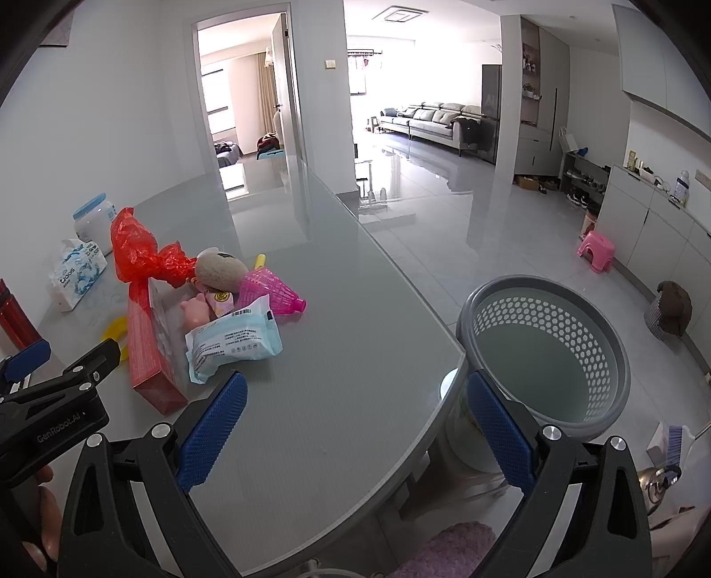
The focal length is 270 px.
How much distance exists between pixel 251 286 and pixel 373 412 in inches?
6.89

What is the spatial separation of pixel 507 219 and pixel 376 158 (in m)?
2.33

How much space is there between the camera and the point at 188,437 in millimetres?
64

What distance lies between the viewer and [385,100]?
17.111ft

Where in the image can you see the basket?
(618, 356)

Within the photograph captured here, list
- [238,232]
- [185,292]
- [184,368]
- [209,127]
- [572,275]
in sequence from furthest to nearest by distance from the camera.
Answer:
1. [209,127]
2. [572,275]
3. [238,232]
4. [185,292]
5. [184,368]

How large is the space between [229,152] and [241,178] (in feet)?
11.01

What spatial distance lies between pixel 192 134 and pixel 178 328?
213.1cm

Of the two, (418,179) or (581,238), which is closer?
(581,238)

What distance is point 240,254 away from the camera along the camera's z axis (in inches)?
15.78

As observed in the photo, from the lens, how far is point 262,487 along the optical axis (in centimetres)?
15.9

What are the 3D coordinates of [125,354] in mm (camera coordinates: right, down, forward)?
(-281, 62, 240)

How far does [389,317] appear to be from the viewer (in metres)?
0.28

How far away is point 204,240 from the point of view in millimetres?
456

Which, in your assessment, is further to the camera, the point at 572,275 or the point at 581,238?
the point at 581,238

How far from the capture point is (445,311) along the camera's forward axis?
1.31m

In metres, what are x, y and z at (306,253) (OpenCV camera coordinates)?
(-0.072, -0.073, 0.387)

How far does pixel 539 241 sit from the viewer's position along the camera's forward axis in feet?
5.86
